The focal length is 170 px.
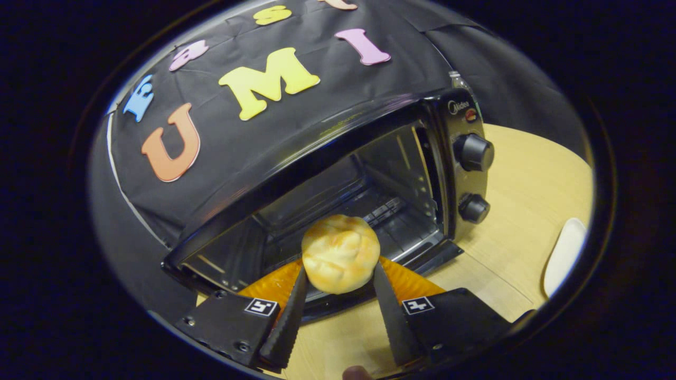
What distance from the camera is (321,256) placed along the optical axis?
0.119 metres

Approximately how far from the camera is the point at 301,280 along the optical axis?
104mm

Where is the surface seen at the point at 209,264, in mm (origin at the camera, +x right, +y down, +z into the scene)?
(-129, 79, 115)

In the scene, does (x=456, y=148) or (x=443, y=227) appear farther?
(x=443, y=227)

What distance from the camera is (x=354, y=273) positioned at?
113 mm

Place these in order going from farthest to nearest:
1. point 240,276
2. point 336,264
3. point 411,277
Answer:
point 240,276, point 336,264, point 411,277

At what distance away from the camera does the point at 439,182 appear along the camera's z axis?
0.130m

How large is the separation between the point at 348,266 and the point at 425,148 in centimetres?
12.1

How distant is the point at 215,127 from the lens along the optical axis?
1.467 feet

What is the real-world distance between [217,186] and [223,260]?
48.7 centimetres

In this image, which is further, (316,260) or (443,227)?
(443,227)

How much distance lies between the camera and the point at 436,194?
5.70 inches

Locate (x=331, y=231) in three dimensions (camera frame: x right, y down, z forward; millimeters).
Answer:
(-6, 34, 132)

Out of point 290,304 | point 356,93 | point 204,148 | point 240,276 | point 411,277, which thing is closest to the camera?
point 290,304

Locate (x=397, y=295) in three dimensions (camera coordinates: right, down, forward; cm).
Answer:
(3.3, 6.6, 7.6)

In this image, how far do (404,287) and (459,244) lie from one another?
0.149 meters

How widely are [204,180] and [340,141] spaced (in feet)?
2.034

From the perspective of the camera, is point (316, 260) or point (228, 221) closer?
point (228, 221)

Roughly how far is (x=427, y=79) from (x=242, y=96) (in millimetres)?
834

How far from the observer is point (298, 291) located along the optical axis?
89 millimetres

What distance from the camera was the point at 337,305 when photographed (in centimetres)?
15.7

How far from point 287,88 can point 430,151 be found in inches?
24.38

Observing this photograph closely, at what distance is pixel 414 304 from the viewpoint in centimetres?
6.0
